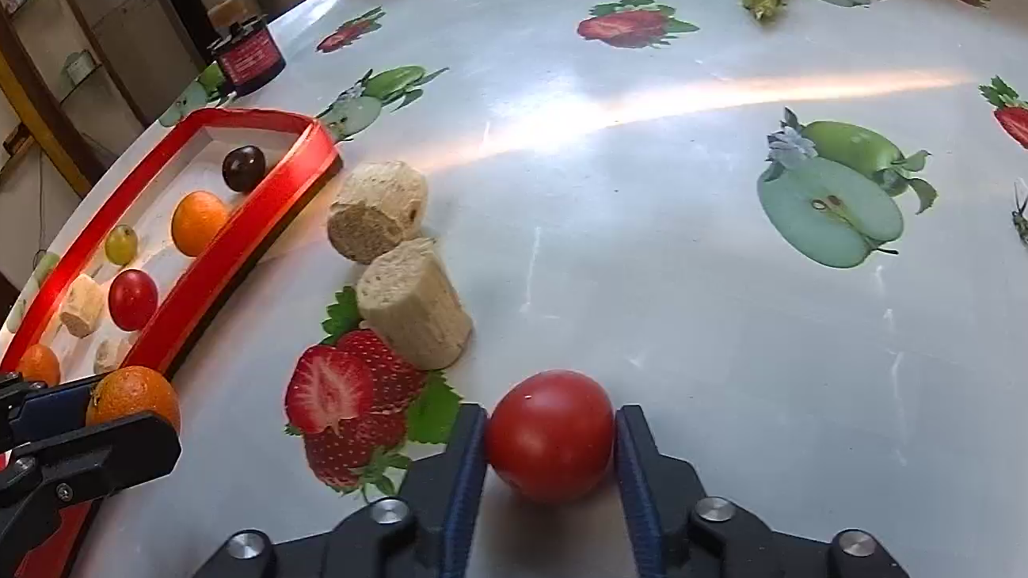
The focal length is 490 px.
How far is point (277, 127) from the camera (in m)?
0.241
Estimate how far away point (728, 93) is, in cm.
21.0
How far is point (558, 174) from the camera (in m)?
0.194
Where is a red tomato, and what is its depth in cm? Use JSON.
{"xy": [551, 434], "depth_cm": 10.7}
